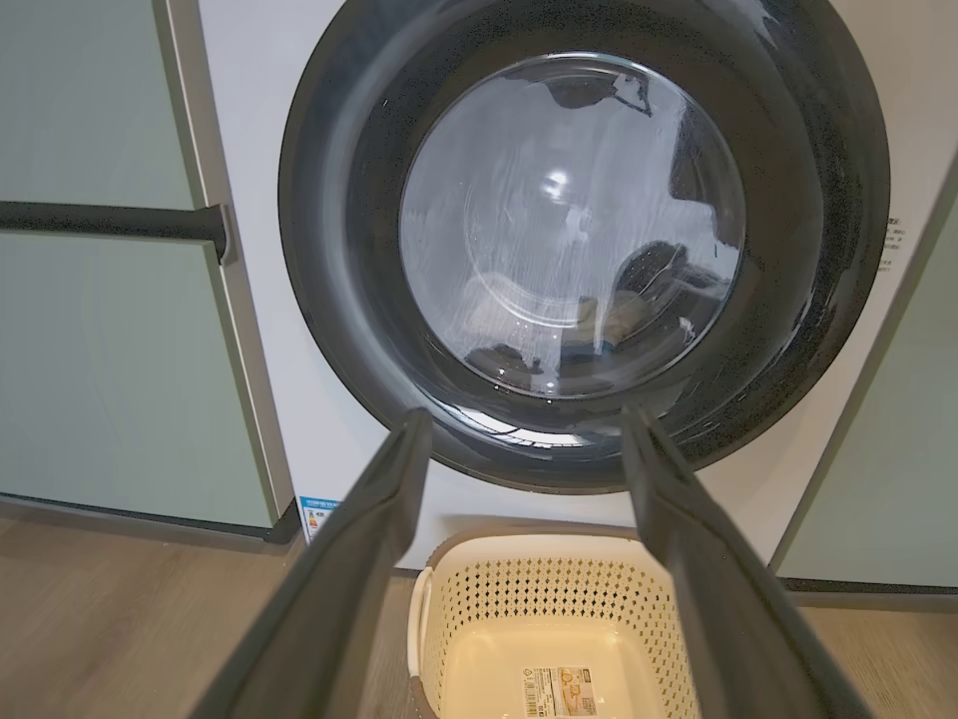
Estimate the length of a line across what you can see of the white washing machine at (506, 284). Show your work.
Actual span ~ 60.0 cm
Opposite edges: (248, 284), (897, 284)
Span in the image = 897 - 248 = 649 px
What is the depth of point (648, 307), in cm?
45.1
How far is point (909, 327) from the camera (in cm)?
44.0
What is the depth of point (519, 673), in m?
0.58
